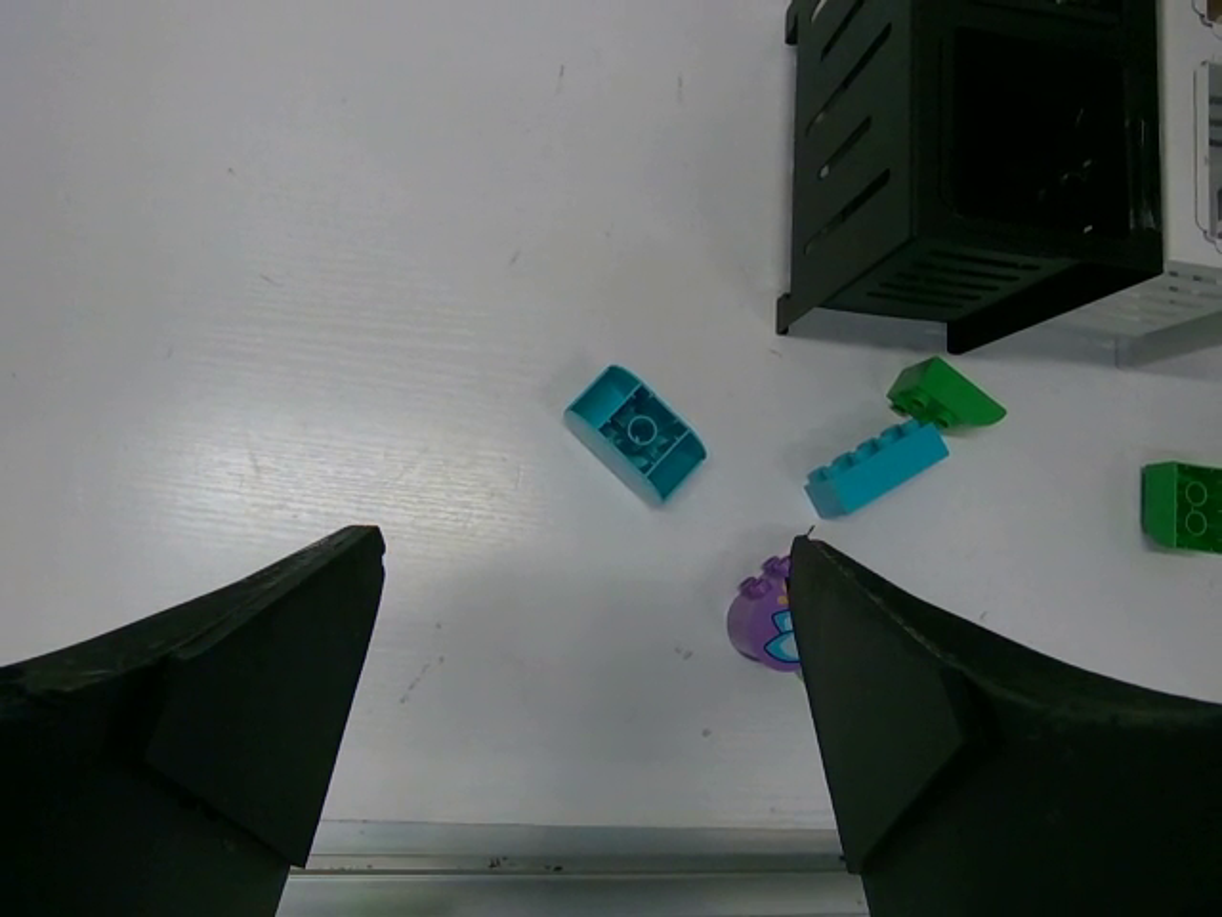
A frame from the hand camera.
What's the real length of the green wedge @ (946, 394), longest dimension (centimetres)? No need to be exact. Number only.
5
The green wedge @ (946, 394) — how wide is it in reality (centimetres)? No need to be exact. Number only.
3
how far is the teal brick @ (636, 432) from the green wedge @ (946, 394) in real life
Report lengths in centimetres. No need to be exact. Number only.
16
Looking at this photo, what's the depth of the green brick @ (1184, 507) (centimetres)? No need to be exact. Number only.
40
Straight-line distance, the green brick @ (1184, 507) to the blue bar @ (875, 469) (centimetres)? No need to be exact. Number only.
19
